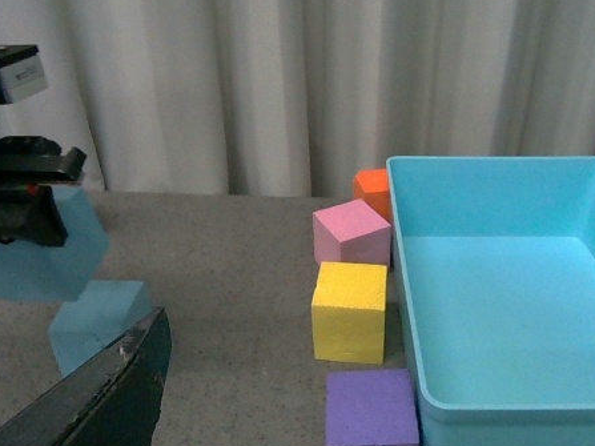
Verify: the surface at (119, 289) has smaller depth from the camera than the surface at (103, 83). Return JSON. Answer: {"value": true}
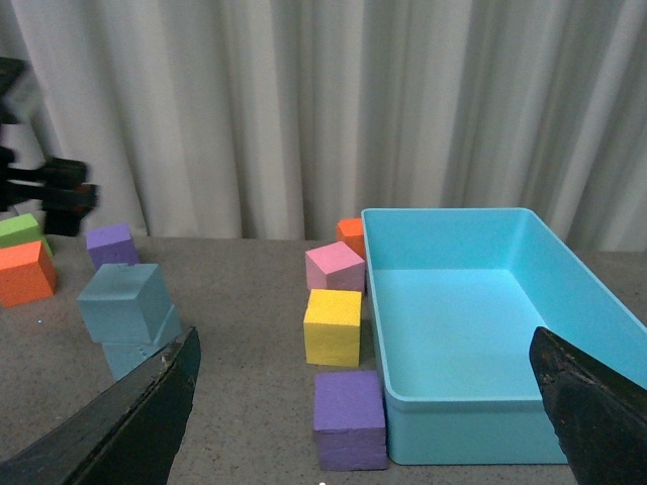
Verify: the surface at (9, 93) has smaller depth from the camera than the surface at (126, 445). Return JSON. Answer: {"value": false}
